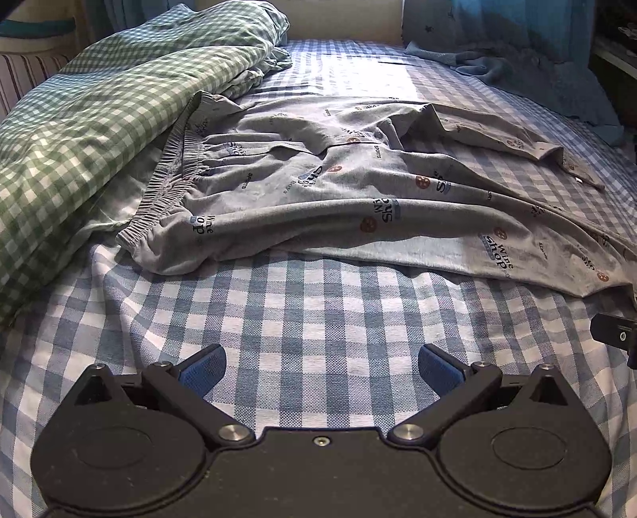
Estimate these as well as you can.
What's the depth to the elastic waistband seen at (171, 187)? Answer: About 302 mm.
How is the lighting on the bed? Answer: Bright daylight with some shadows
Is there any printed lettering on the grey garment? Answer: Yes, the grey garment has printed lettering on it.
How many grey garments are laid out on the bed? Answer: There is one grey garment laid out on the bed.
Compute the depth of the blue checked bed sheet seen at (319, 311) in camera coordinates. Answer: About 221 mm.
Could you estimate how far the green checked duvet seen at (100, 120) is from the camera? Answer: About 238 mm.
